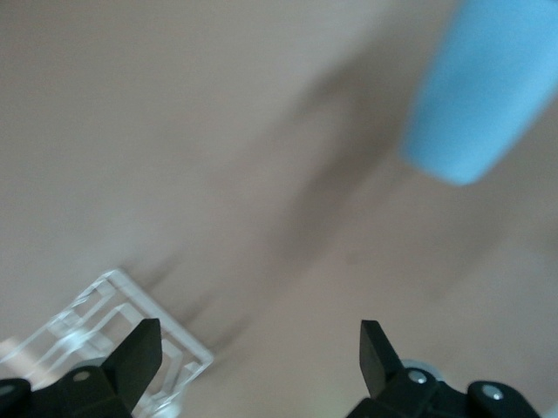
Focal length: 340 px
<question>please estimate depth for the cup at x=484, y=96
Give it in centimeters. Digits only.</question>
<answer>20.9</answer>
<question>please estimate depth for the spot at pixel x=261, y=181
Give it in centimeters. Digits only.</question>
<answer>55.5</answer>
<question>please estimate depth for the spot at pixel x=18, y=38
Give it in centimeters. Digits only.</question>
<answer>49.6</answer>
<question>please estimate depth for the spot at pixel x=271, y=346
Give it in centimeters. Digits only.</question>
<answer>59.4</answer>
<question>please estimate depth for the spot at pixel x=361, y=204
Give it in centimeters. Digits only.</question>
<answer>57.4</answer>
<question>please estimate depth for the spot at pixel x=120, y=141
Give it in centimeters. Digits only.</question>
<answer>52.7</answer>
